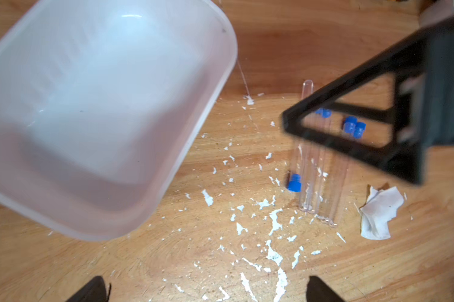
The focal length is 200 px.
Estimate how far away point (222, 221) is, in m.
0.25
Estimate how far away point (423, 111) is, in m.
0.09
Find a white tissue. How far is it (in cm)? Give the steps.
Pixel: (383, 201)
Edge pixels: (369, 238), (388, 189)
Span in pixels = sqrt((388 - 369)^2 + (238 - 189)^2) = 53 px
True span: about 7.7 cm
Distance from the camera = focal length * true span / span in pixels = 200 * 7.7 / 53 = 29.1 cm
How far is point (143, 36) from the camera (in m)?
0.25
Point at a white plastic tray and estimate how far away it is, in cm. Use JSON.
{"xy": [72, 120], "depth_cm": 21.5}
